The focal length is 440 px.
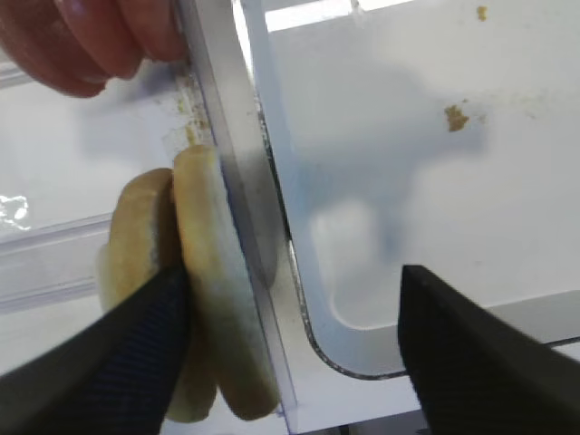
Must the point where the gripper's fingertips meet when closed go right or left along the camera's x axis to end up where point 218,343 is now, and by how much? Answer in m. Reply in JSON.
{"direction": "left", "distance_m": 0.020}

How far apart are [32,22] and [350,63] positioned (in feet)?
0.386

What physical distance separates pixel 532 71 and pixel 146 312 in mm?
184

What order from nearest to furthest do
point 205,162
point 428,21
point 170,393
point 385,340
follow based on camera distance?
point 170,393, point 205,162, point 428,21, point 385,340

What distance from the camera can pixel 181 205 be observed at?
121mm

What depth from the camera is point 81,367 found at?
72mm

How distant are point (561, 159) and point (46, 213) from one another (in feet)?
0.769

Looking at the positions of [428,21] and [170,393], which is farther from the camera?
[428,21]

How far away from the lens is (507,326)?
86 mm

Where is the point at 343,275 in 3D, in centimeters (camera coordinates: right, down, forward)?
(2.5, 3.8, 21.1)

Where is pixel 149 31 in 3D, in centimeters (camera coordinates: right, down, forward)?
(-4.4, -5.1, 13.8)

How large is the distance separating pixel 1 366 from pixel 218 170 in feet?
0.588

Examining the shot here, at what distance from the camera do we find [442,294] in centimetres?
9.8

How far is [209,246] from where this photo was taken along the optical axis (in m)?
0.115

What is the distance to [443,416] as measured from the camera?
92 mm

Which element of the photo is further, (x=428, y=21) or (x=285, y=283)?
(x=285, y=283)

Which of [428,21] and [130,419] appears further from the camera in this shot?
[428,21]

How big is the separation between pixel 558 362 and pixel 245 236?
150 mm

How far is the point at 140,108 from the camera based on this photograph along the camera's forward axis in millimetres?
196

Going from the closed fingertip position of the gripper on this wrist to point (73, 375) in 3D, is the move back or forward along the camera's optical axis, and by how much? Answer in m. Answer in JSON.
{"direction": "back", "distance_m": 0.052}

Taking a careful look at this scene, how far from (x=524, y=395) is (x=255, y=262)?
0.157 meters

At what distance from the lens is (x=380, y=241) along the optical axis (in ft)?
0.682

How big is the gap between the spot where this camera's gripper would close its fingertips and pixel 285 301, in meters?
0.098

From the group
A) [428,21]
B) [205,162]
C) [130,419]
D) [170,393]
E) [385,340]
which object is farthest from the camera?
[385,340]

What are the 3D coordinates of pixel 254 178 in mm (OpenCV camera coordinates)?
(-17, -8, 203)

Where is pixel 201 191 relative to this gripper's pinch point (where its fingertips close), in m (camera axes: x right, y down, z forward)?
(-0.026, -0.029, 0.001)

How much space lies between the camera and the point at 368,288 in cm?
21.3
